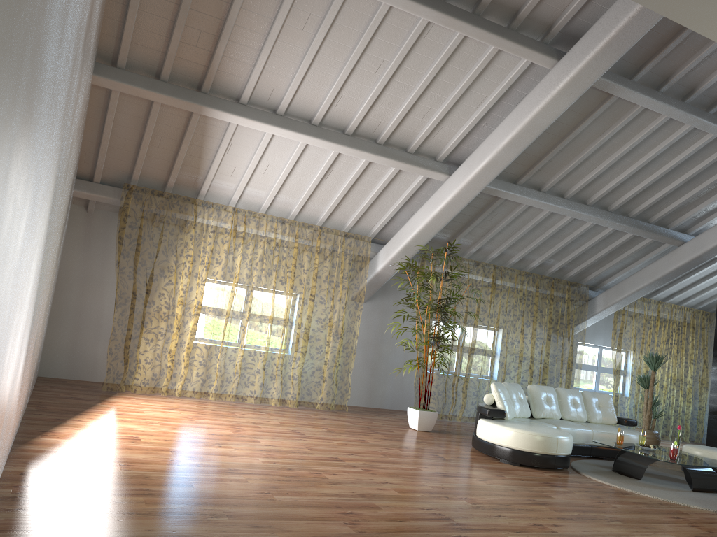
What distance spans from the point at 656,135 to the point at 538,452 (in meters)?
4.29

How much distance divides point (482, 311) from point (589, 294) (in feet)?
11.7

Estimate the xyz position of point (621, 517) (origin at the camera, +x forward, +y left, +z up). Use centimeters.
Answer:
(475, -201, -190)

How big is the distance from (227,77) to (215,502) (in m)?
4.53

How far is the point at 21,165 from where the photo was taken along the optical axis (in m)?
1.53

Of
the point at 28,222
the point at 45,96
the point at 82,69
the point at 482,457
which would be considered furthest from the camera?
the point at 482,457

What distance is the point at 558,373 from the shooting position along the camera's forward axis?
15.3 meters

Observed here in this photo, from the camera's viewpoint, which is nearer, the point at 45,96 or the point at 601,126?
the point at 45,96

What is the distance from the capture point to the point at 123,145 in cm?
736

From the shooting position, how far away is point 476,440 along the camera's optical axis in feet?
22.8

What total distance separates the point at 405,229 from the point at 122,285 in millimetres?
9426

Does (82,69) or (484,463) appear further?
(484,463)

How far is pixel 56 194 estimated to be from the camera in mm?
3557

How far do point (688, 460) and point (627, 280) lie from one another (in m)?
4.58

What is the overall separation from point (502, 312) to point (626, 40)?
31.1ft

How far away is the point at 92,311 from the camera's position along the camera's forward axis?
8.32m

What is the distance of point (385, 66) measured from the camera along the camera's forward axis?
657cm

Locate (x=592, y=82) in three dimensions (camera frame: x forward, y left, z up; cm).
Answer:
(618, -233, 185)

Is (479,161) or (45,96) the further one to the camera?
(479,161)

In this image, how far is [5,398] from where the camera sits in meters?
2.62

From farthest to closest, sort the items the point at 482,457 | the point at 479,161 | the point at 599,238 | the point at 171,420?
1. the point at 599,238
2. the point at 479,161
3. the point at 482,457
4. the point at 171,420

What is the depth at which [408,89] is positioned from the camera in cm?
688

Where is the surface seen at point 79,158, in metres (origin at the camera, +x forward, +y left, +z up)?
(7.45, 3.35, 1.32)
